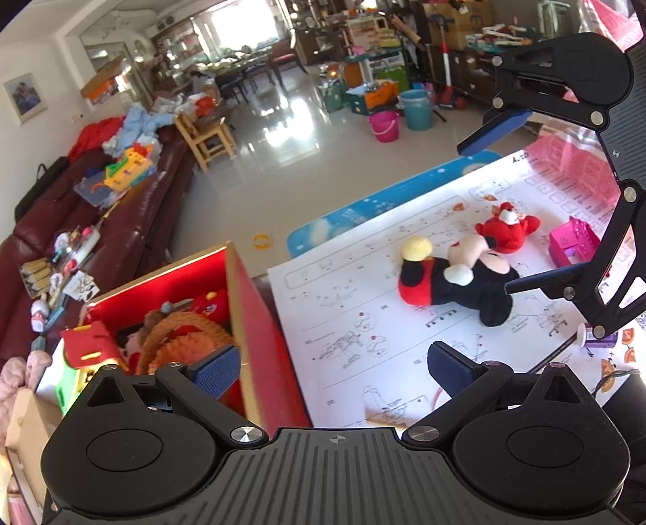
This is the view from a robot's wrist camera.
Query: Compare the depth of the small red plush seen at (507, 228) and point (245, 225). Which is farther?
A) the small red plush seen at (507, 228) B) point (245, 225)
Result: B
Query: Compare the depth of the black-and-red mouse plush seen at (456, 279) and the printed paper sheet seen at (363, 315). Which is farther?
A) the printed paper sheet B) the black-and-red mouse plush
Result: A
Query: Compare the depth of the dark red sofa seen at (133, 226) and the pink toy seen at (571, 242). Which is farther?
A) the dark red sofa B) the pink toy
Result: A
Query: Compare the depth of point (215, 92) and point (268, 394). Which is farther?
A) point (215, 92) B) point (268, 394)
Result: A
Query: Compare the depth of point (275, 345) and the tiled floor seen at (307, 162). Which is farther?
A) the tiled floor seen at (307, 162) B) point (275, 345)
Result: A
Query: Compare the depth of point (574, 387) and the orange woven basket seen at (182, 335). Which is farther?
A) the orange woven basket seen at (182, 335) B) point (574, 387)
Result: A
Query: How far does point (458, 177) lie from the point of view of this shot?
A) 2.89m B) 1.37m C) 0.31m D) 0.65m
Result: D
Query: How far into the scene is point (271, 121), counting from the camera?
A) 2.92m B) 5.31m C) 9.63m
Result: A
